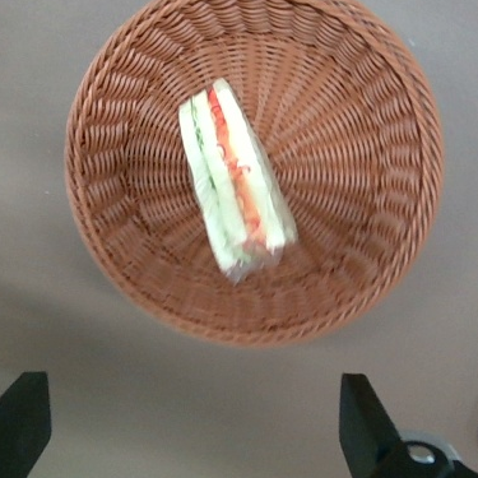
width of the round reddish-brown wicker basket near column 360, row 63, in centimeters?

Roughly 28.6 centimeters.

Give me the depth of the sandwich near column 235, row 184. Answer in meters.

Approximately 0.339 meters.

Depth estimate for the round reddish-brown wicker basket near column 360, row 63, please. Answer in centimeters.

I'd estimate 37.6 centimeters.

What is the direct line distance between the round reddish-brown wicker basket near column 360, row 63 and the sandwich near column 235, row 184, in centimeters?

I'd say 14.0 centimeters.

